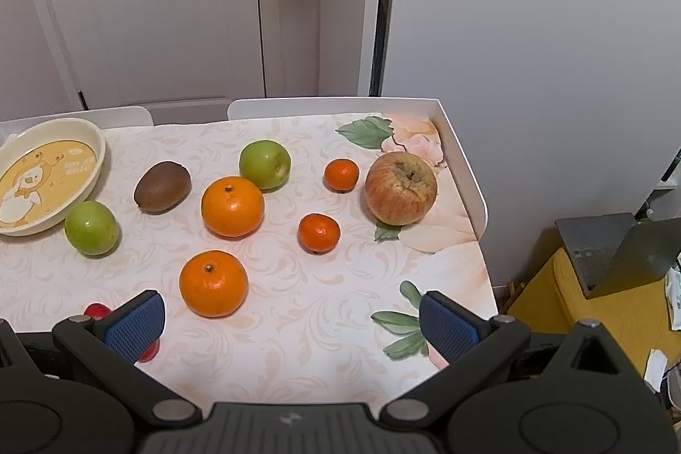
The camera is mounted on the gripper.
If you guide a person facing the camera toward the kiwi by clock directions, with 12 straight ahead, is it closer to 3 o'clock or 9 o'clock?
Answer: 3 o'clock.
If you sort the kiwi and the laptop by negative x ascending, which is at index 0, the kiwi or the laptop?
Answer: The laptop.
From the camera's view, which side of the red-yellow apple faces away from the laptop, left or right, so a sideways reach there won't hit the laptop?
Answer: Left.
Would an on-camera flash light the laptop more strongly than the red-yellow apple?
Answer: No.
